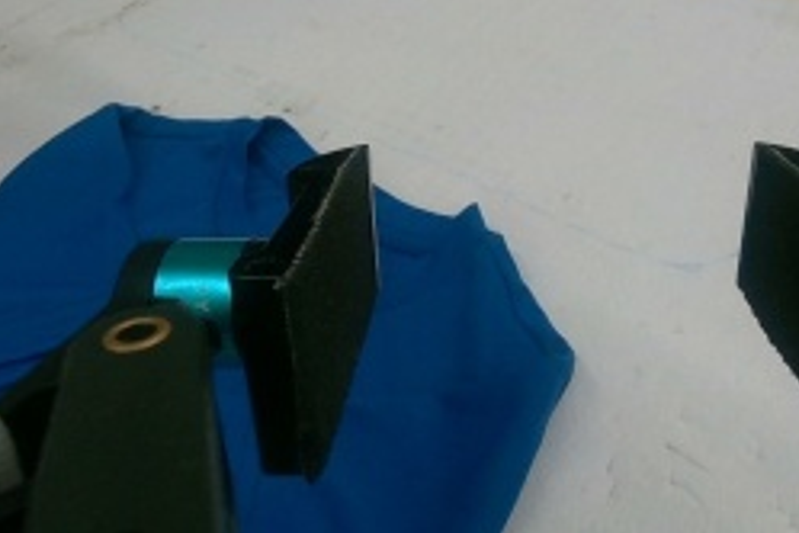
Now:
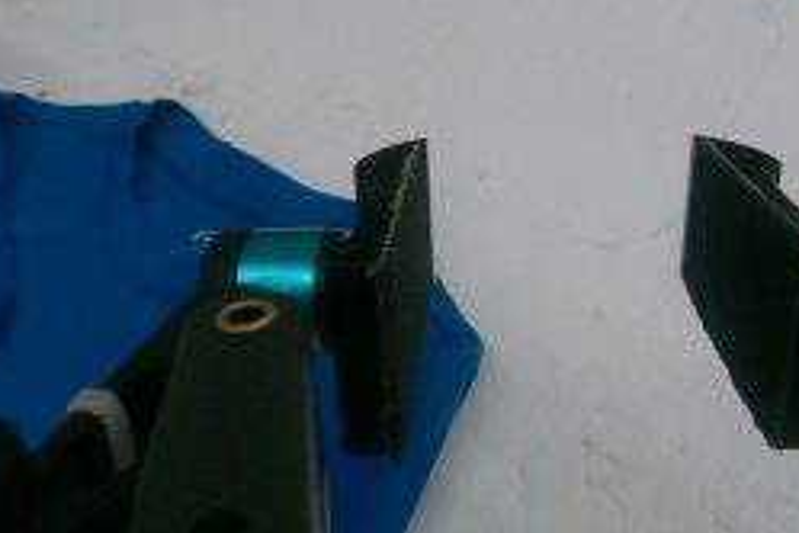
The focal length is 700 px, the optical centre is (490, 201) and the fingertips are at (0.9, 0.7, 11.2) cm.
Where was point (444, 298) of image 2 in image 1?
[533, 309]
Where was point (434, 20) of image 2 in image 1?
[516, 48]
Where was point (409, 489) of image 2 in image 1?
[513, 479]
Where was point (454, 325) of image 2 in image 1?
[545, 334]
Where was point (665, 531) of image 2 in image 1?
[745, 530]
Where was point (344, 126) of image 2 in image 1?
[435, 147]
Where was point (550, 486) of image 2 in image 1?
[637, 484]
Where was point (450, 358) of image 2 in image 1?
[545, 363]
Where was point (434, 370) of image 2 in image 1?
[531, 375]
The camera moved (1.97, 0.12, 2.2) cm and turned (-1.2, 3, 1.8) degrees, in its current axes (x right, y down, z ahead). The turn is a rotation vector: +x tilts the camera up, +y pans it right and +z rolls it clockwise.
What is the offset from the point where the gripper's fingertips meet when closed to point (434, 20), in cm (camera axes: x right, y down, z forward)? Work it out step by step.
Same point in image 1: (516, 48)
Lens distortion: small
Corrected for the turn = (516, 48) rotated by (1.2, -3, -1.8) degrees = (474, 32)
Parallax in x = 474 - 434 = 40 px
Pixels from centre = 474 - 490 = -16 px
Depth = (focal length * move right - pixels from centre * move ahead) / parallax = (700 * 1.97 - (-16) * 2.2) / 40 = (1379 - (-35.2)) / 40 = 1414.2 / 40 = 35.4 cm
Right of the camera = (x - centre x) * depth / focal length = (434 - 490) * 35.4 / 700 = -2.8 cm
Down from the camera = (y - centre y) * depth / focal length = (20 - 201) * 35.4 / 700 = -9.2 cm
From the fingertips = (right, down, depth) - fingertips = (-2.8, -9.2, 35.4) - (0.9, 0.7, 11.2) = (-3.7, -9.9, 24.2) cm
If I closed now, would that point be between the fingertips? no
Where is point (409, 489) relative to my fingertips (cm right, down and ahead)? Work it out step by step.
Same point in image 1: (513, 479)
Lens distortion: small
Corrected for the turn = (513, 479) rotated by (1.2, -3, -1.8) degrees = (485, 462)
Parallax in x = 485 - 409 = 76 px
Pixels from centre = 485 - 490 = -5 px
Depth = (focal length * move right - pixels from centre * move ahead) / parallax = (700 * 1.97 - (-5) * 2.2) / 76 = (1379 - (-11)) / 76 = 1390 / 76 = 18.3 cm
Right of the camera = (x - centre x) * depth / focal length = (409 - 490) * 18.3 / 700 = -2.1 cm
Down from the camera = (y - centre y) * depth / focal length = (489 - 201) * 18.3 / 700 = 7.5 cm
From the fingertips = (right, down, depth) - fingertips = (-2.1, 7.5, 18.3) - (0.9, 0.7, 11.2) = (-3.0, 6.8, 7.1) cm
If I closed now, would that point be between the fingertips? no
